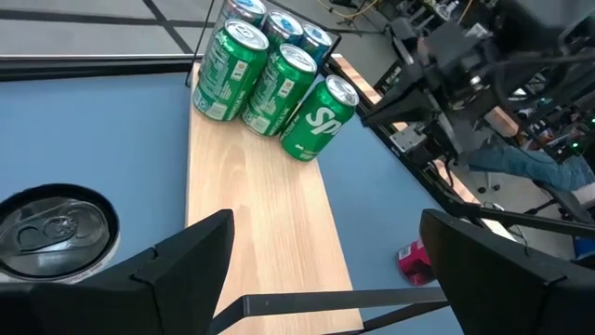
Question: How far back from the lens is the dark-topped can located at (56, 232)?
Answer: Roughly 150 mm.

Question: what sideways move puts the gripper in line with the dark-topped can located at (56, 232)?
Answer: Left: 133 mm.

